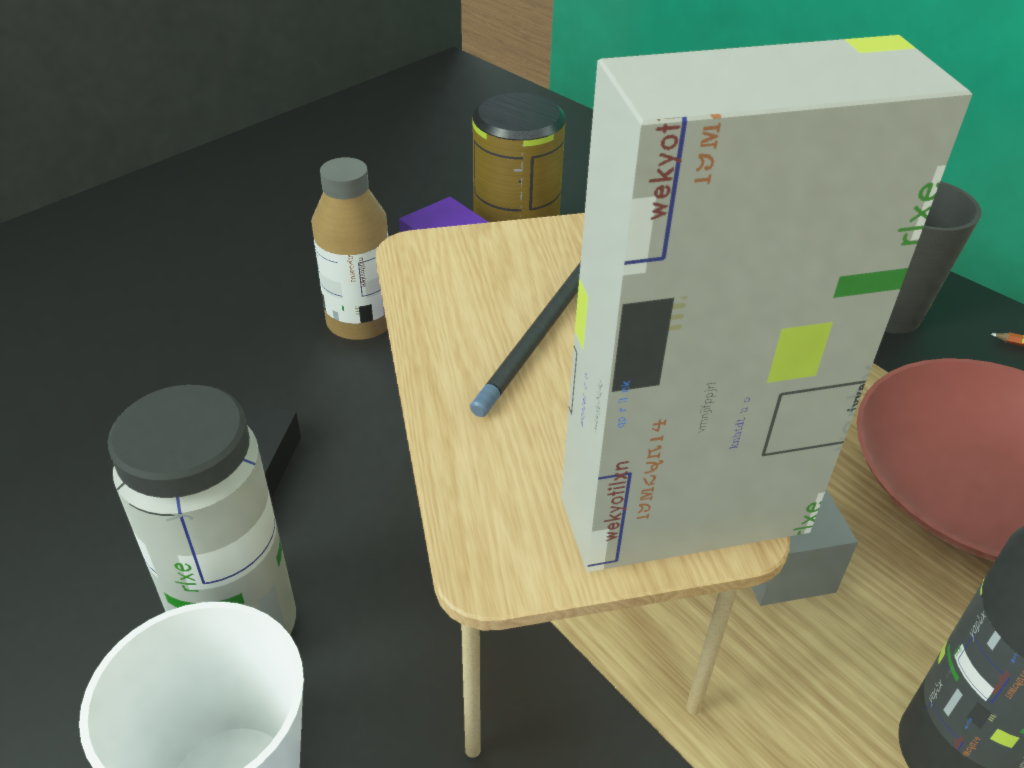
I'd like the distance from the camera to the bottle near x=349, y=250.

24.6 in

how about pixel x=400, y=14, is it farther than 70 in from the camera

nope

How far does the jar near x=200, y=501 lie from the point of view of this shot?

15.5 in

